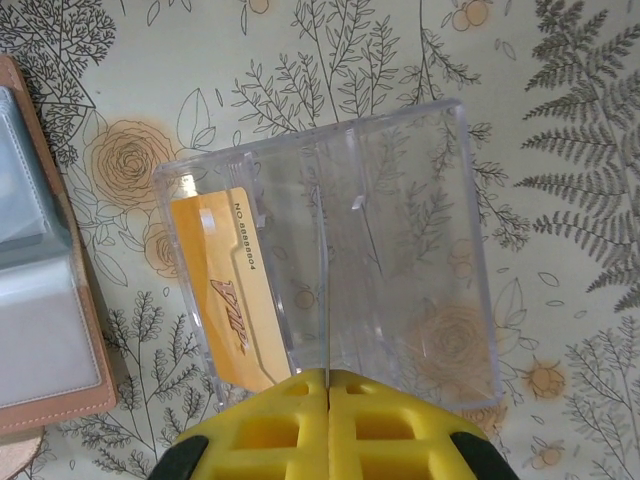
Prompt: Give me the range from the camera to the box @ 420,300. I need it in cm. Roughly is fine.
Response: 19 centimeters

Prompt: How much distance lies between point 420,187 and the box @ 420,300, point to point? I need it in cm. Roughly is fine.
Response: 5 centimeters

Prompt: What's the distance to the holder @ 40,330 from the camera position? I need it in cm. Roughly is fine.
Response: 17 centimeters

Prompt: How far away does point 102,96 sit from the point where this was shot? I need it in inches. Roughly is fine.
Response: 7 inches

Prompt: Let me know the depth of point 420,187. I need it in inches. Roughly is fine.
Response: 7 inches

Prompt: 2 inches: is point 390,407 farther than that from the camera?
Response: Yes

